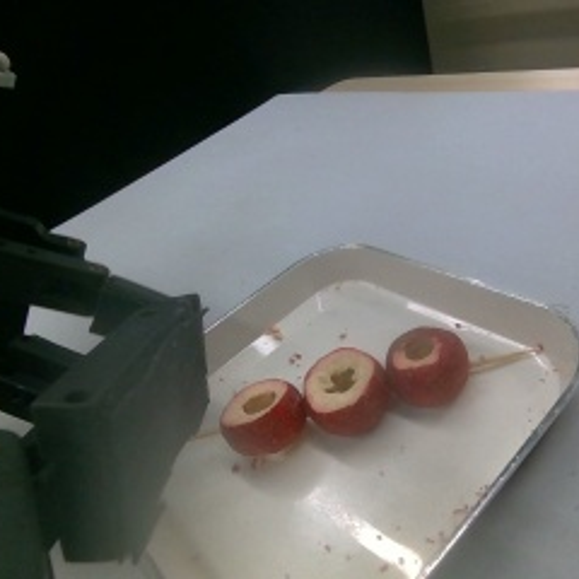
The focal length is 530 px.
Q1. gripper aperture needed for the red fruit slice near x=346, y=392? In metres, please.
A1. 0.030

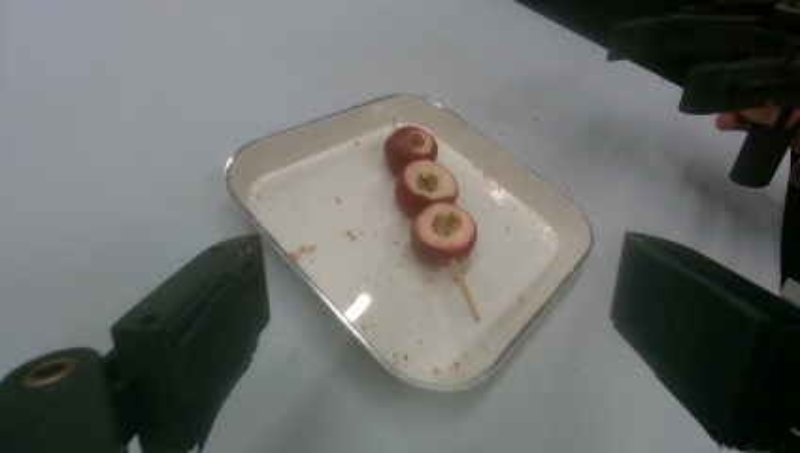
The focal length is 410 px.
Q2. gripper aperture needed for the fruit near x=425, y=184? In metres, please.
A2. 0.032

